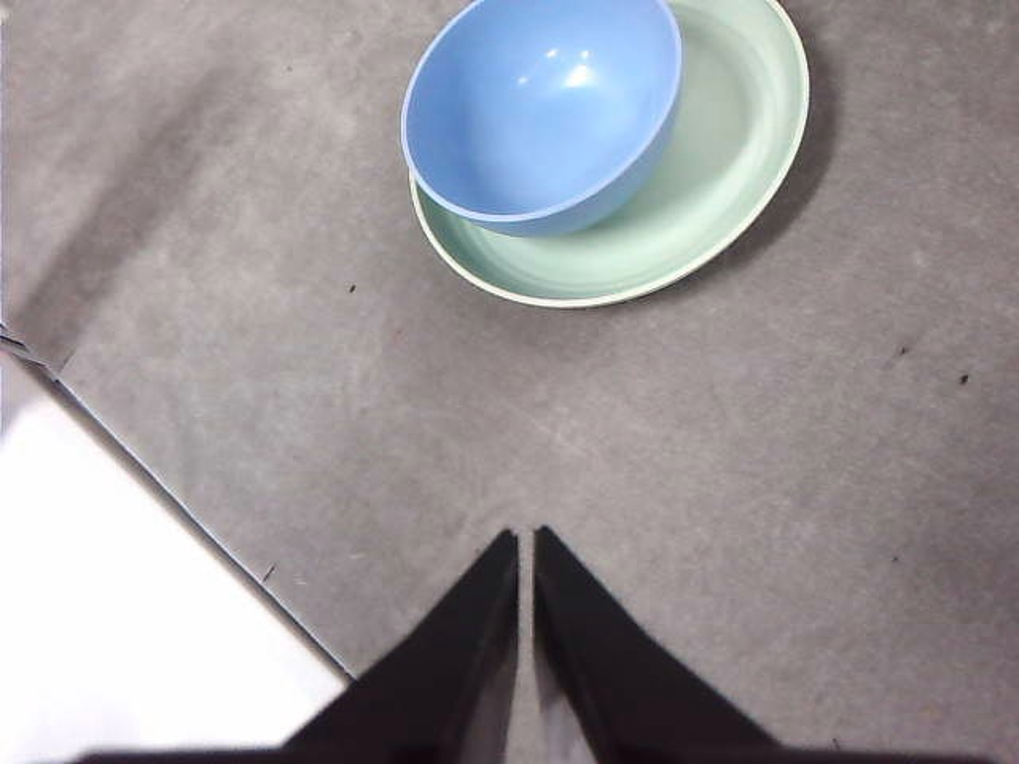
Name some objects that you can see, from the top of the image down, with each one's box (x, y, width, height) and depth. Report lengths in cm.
- blue bowl: [401, 0, 280, 236], 38.2 cm
- light green plate: [411, 0, 398, 307], 34.5 cm

